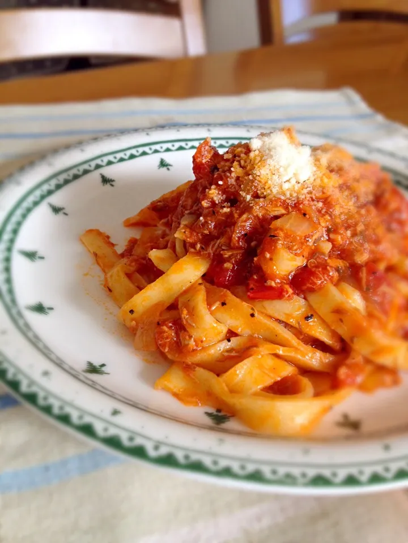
| viewer distance to the grated cheese | 0.351m |
| distance camera to the spot at pixel (x=331, y=312) | 0.363m |
| lens-to-spot at pixel (x=46, y=285) distance | 0.391m |
| lens-to-spot at pixel (x=99, y=408) distance | 0.307m |
| the spot at pixel (x=59, y=244) range from camera | 0.425m |
| distance between the spot at pixel (x=99, y=408) and the grated cheese at (x=282, y=165) | 0.135m |
